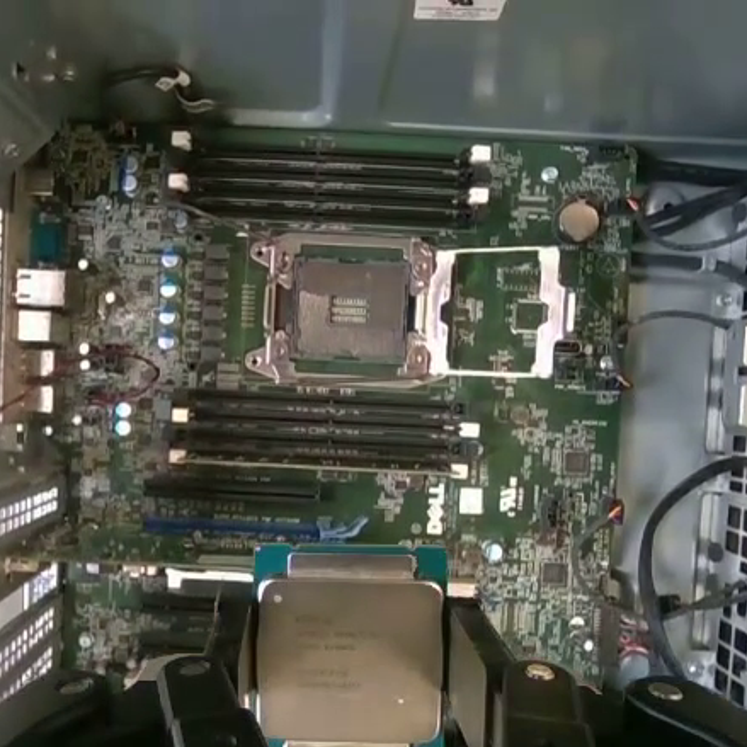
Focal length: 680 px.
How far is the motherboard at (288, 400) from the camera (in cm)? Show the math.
Real size ~ 28.9 cm
Edges: (60, 395), (618, 408)
Size in pixels = sqrt((618 - 60)**2 + (408 - 395)**2) = 558 px
Distance from the camera = focal length * real size / size in pixels = 680 * 28.9 / 558 = 35.2 cm
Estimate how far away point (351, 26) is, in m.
0.250
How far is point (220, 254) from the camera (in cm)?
34.1
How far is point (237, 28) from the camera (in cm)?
25.5
